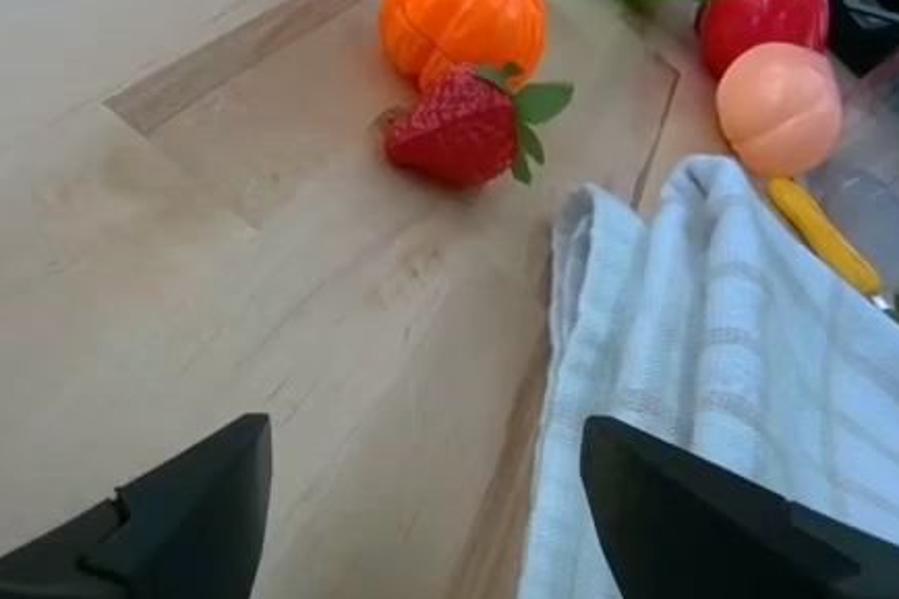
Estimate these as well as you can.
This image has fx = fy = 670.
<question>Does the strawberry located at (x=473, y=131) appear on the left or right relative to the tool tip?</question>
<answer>right</answer>
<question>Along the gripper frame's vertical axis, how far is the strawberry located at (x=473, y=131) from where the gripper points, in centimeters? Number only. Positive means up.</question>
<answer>4.3</answer>
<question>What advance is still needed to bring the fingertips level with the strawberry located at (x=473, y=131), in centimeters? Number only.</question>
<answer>8.5</answer>
